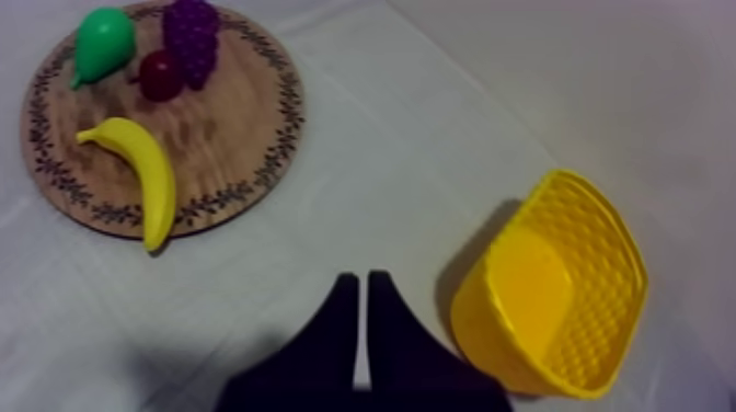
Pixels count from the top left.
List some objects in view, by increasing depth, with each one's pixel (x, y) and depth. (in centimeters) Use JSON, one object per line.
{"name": "yellow toy banana", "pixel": [125, 137], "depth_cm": 31.2}
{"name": "green toy pear", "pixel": [105, 42], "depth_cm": 33.1}
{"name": "red toy cherry", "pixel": [161, 79], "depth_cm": 35.4}
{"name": "purple toy grapes", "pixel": [191, 27], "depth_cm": 37.4}
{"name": "round wooden board", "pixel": [228, 142], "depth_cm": 38.3}
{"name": "yellow plastic basket", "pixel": [553, 305], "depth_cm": 45.1}

